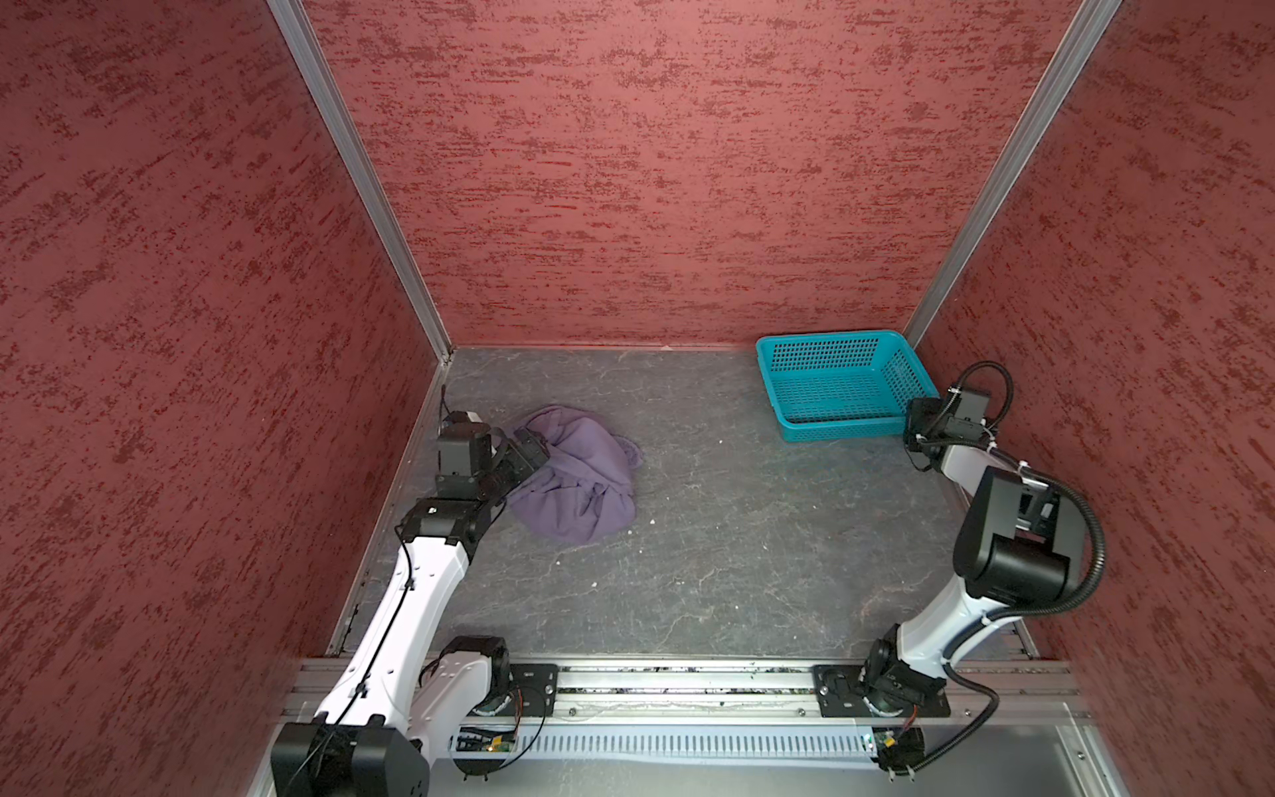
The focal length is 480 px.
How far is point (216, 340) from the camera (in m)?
0.618
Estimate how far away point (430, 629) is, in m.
0.483
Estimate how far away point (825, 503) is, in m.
0.973
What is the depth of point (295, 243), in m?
0.758
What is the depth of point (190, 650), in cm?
58.7
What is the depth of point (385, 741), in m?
0.380
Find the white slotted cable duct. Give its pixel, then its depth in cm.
(570, 743), 71.6 cm
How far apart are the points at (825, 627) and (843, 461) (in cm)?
35.1
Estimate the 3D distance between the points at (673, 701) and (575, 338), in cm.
84.3
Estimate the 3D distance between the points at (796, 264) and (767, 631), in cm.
74.9
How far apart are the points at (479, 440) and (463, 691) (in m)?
0.305
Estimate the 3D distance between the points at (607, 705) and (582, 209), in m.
0.886
